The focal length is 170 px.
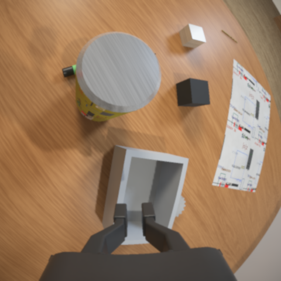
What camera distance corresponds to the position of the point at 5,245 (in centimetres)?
17.3

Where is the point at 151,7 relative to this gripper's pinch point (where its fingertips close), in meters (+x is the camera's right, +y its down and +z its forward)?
(0.030, -0.313, 0.110)

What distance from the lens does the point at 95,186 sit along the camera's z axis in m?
0.23

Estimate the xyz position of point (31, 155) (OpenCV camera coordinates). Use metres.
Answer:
(-0.147, 0.020, 0.193)

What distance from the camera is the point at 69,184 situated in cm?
21.5

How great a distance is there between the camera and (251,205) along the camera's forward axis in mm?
394

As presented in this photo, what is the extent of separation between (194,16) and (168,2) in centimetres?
6.6

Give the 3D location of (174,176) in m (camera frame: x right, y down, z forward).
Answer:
(0.048, 0.050, 0.226)

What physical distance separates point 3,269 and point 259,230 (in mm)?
762

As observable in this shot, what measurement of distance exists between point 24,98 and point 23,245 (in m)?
0.23

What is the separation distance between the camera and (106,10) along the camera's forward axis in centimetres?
21.7

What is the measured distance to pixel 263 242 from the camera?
460 millimetres

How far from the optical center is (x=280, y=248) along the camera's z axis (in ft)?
1.27

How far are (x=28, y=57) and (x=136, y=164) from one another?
8.97 inches

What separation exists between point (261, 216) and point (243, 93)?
42.7 cm

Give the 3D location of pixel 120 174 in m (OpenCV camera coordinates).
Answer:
(-0.022, 0.039, 0.188)

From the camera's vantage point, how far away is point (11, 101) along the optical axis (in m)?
0.18

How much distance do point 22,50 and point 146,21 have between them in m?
0.21

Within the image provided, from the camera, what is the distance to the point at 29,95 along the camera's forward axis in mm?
187
